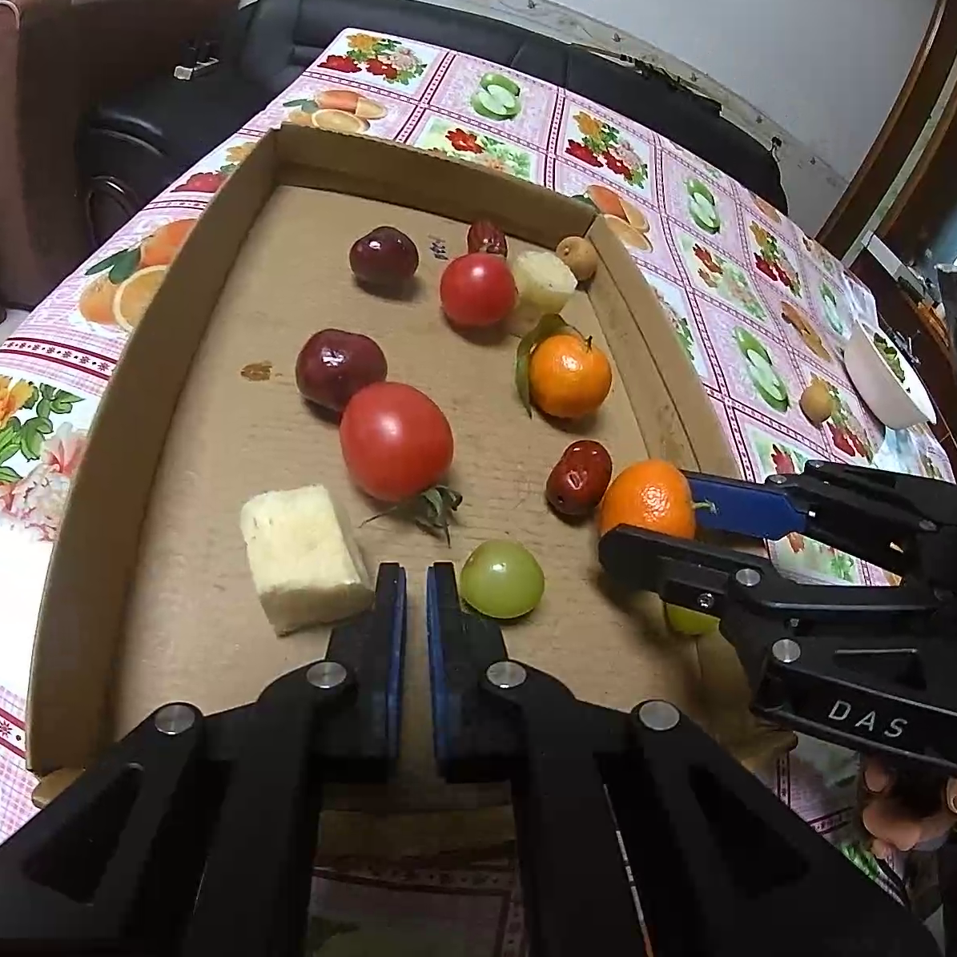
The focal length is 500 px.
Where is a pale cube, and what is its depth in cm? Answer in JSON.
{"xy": [299, 557], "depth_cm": 10.4}
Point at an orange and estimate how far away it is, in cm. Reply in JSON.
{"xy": [646, 499], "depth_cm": 13.9}
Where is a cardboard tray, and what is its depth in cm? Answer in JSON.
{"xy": [134, 373], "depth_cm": 12.0}
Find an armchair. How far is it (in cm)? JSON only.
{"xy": [63, 110], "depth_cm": 71.8}
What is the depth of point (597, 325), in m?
0.249
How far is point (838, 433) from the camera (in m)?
0.292
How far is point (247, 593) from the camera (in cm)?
12.4
